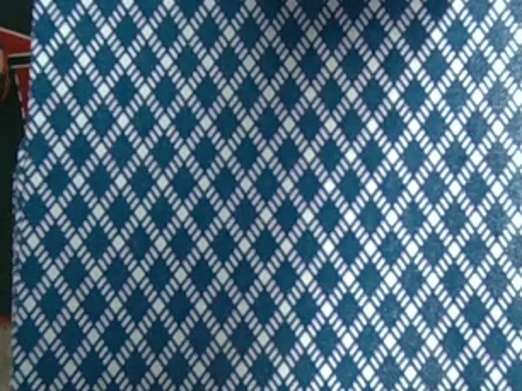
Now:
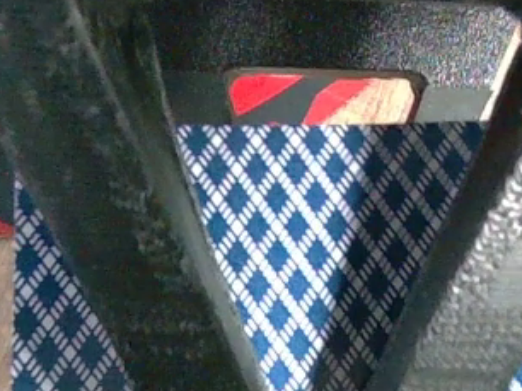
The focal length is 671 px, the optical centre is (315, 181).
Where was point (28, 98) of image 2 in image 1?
moved
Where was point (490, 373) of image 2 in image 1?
moved
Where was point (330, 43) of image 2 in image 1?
moved
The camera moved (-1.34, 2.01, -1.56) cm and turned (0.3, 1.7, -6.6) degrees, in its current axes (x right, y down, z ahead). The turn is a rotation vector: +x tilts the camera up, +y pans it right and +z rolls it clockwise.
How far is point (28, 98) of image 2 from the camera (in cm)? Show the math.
Match in image 1: it moved, so can't triangulate
Depth by eye ~ 4.8 cm
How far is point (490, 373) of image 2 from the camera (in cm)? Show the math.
Match in image 1: it moved, so can't triangulate
Depth by eye ~ 5.7 cm
